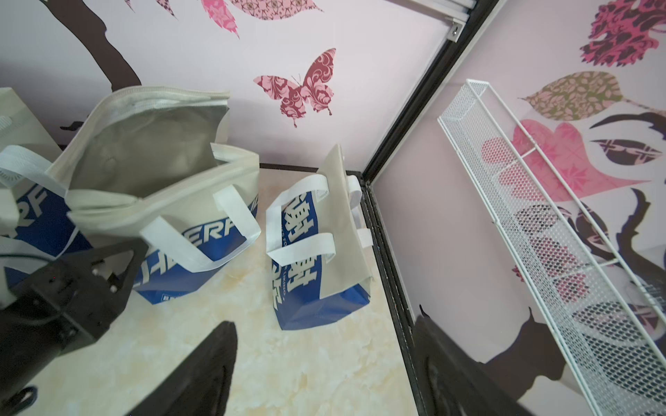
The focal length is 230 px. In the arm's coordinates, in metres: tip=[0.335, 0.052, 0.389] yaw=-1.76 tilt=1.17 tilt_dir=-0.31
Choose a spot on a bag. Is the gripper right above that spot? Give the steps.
Bag: at (317, 239)
Going straight down, the gripper lands at: (261, 386)
Offset right in the picture ~ 0.033 m
Offset up in the picture ~ 0.140 m
Picture right, in the arm's axes = (cos(yaw), sin(yaw)) = (cos(-1.76), sin(-1.76)) = (-0.188, -0.982)
Picture up, in the arm's axes = (-sin(yaw), cos(yaw)) = (0.982, -0.188)
Move = offset right * picture right + offset up * picture up = 0.033 * (-0.188, -0.982) + 0.140 * (0.982, -0.188) = (0.131, -0.059) m
New position = tip + move = (0.335, 0.052) + (0.131, -0.059) = (0.466, -0.007) m
Length of the move = sqrt(0.131**2 + (-0.059)**2) = 0.144 m
Lined up (within 0.02 m)? 0.144 >= 0.02, so no
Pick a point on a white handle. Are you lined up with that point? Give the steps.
White handle: at (158, 233)
Going straight down, the gripper lands at: (261, 386)
Offset right in the picture ~ -0.152 m
Offset up in the picture ~ 0.119 m
Picture right, in the arm's axes = (cos(yaw), sin(yaw)) = (cos(-1.76), sin(-1.76)) = (-0.188, -0.982)
Picture up, in the arm's axes = (-sin(yaw), cos(yaw)) = (0.982, -0.188)
Move = offset right * picture right + offset up * picture up = -0.152 * (-0.188, -0.982) + 0.119 * (0.982, -0.188) = (0.145, 0.127) m
New position = tip + move = (0.335, 0.052) + (0.145, 0.127) = (0.480, 0.179) m
Length of the move = sqrt(0.145**2 + 0.127**2) = 0.193 m
Lined up (within 0.02 m)? 0.193 >= 0.02, so no
